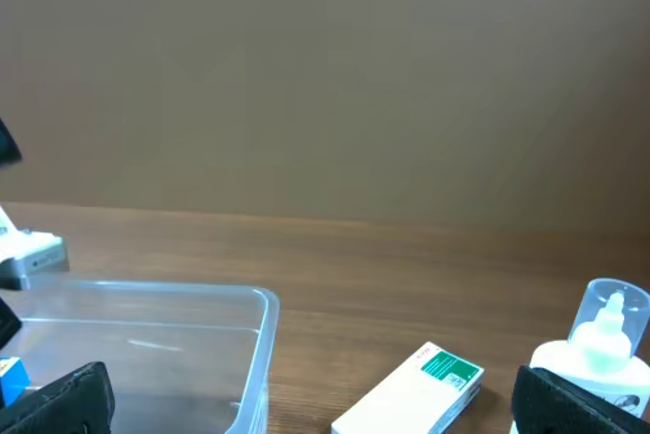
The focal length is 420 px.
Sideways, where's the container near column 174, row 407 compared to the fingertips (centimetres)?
11.5cm left
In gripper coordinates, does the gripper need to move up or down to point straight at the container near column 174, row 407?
Down
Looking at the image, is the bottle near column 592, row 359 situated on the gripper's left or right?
Right
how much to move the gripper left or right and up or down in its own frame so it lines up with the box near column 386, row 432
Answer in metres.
0.040m right / 0.161m down
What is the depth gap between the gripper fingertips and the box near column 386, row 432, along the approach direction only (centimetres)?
12.2cm
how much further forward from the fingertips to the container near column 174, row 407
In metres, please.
0.161m
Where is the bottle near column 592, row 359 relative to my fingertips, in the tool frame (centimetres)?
14.4cm right / 8.4cm down / 10.3cm forward
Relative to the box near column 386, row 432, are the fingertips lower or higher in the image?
Higher
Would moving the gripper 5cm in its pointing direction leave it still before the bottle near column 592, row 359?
Yes
